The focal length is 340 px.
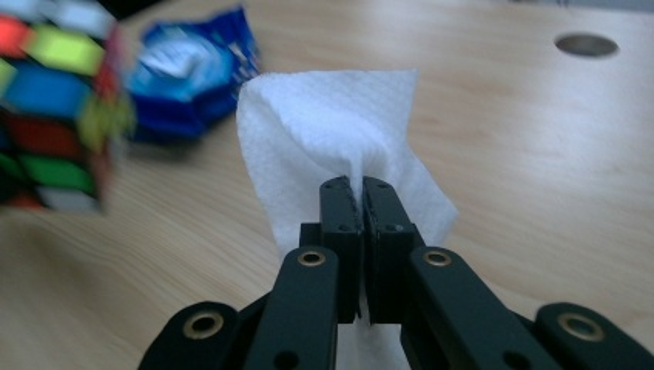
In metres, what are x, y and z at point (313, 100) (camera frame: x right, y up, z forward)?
(-0.005, 0.034, 0.138)

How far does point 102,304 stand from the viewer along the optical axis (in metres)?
0.187

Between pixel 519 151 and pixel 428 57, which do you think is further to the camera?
pixel 428 57

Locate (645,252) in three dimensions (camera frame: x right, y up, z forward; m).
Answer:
(0.166, -0.035, 0.173)

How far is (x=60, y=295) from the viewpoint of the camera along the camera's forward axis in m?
0.194

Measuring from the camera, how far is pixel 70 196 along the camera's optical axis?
0.125 metres

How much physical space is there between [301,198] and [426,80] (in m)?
0.216

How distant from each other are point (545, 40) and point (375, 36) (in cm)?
16.5

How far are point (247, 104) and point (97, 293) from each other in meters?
0.147

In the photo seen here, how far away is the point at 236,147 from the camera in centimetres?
26.5

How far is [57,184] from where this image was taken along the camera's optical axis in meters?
0.120

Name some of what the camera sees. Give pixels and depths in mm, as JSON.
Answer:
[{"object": "sheet", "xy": [340, 139], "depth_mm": 119}]

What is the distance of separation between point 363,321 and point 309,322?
0.129 feet

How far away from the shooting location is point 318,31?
38.9 cm

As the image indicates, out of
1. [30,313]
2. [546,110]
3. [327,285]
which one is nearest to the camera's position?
[327,285]

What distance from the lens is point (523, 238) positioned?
186mm

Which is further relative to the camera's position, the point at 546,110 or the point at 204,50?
the point at 204,50

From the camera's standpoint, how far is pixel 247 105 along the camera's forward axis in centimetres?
14.2
